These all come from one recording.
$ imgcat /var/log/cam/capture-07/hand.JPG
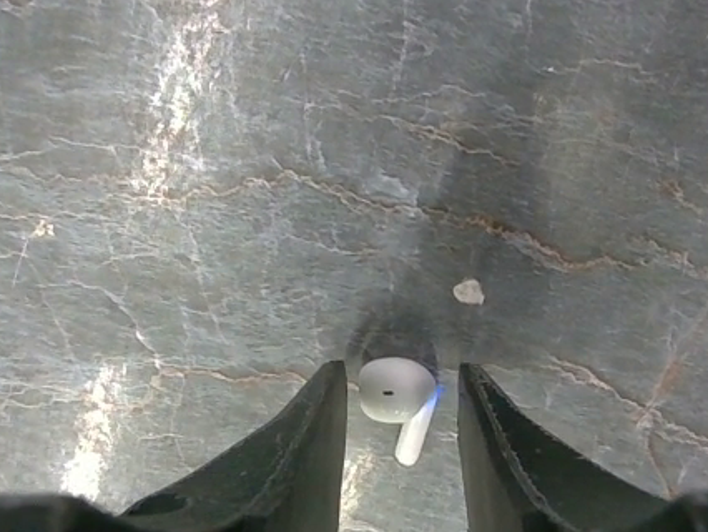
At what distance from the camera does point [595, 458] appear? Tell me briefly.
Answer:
Approximately 161 mm.
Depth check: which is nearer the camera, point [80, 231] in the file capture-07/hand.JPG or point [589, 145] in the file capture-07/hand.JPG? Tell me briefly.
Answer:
point [589, 145] in the file capture-07/hand.JPG
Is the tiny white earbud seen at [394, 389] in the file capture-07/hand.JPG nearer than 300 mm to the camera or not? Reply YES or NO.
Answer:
YES
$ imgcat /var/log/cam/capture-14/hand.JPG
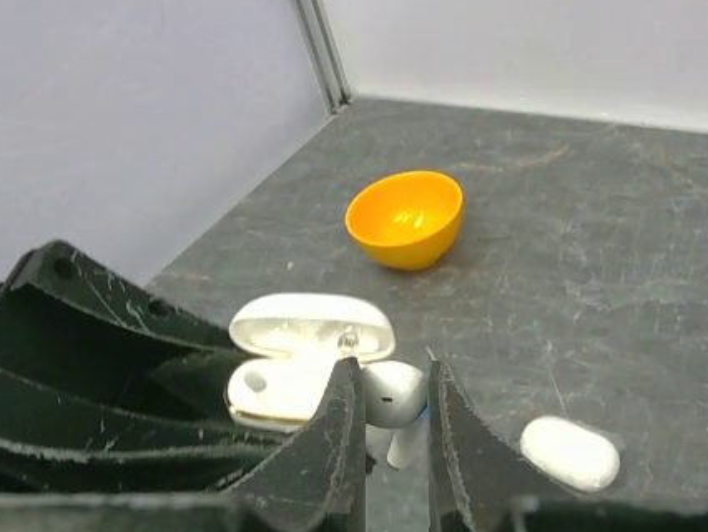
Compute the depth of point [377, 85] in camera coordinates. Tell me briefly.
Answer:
Around 952 mm.
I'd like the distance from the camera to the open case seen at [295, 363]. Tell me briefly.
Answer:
209 mm.
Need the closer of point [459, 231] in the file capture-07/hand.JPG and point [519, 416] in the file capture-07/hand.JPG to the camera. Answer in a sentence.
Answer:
It looks like point [519, 416] in the file capture-07/hand.JPG is nearer.
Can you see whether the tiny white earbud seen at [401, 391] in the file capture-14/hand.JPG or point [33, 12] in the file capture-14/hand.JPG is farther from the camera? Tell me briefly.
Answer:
Looks like point [33, 12] in the file capture-14/hand.JPG.
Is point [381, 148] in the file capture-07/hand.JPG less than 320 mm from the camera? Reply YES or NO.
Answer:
YES
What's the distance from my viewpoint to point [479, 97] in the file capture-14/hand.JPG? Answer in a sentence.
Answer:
It's roughly 852 mm from the lens.
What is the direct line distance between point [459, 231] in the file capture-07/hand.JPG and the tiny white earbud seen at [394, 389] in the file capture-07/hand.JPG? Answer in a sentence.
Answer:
It's about 39 mm.
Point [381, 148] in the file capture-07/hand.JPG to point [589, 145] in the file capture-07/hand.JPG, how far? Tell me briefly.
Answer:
~43 mm
